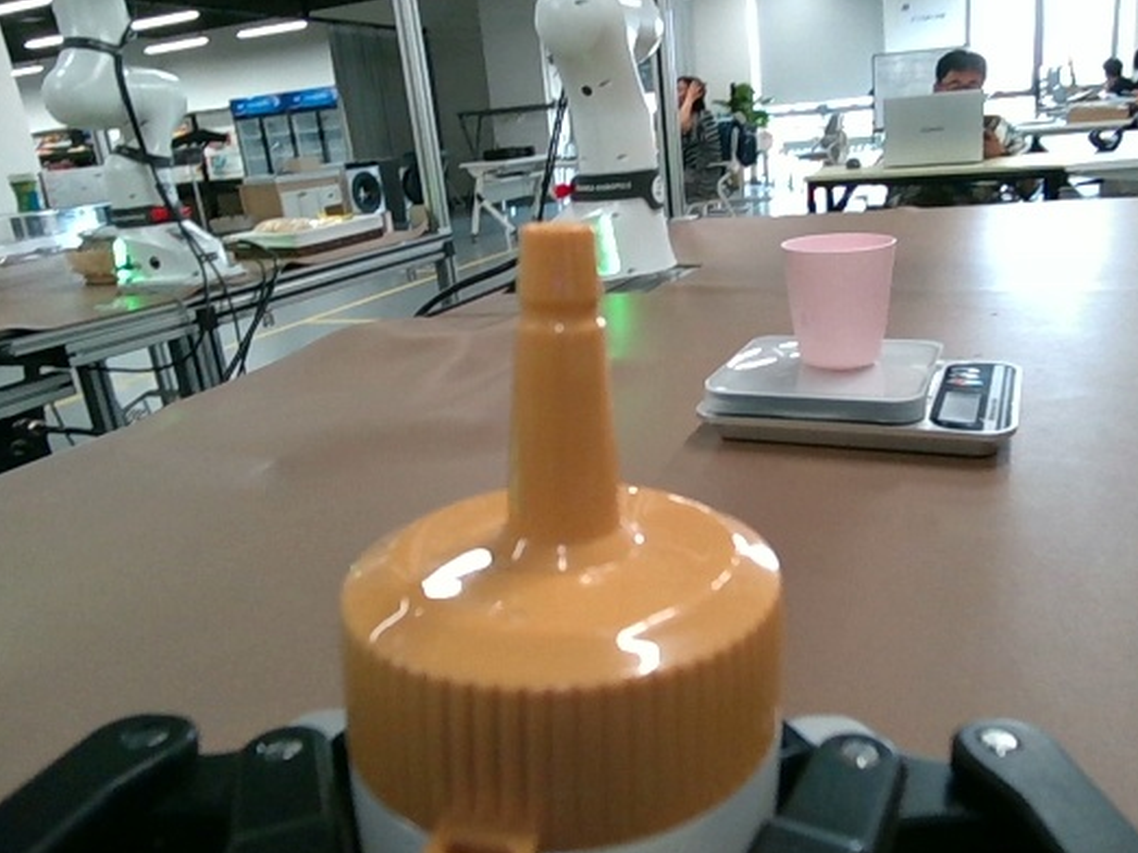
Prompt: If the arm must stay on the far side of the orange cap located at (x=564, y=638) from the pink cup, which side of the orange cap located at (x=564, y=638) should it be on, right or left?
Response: left

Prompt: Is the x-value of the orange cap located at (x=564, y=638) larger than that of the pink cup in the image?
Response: no

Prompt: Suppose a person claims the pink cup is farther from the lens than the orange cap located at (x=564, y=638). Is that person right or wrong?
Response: right

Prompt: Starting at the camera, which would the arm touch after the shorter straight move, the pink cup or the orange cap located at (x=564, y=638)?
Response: the orange cap

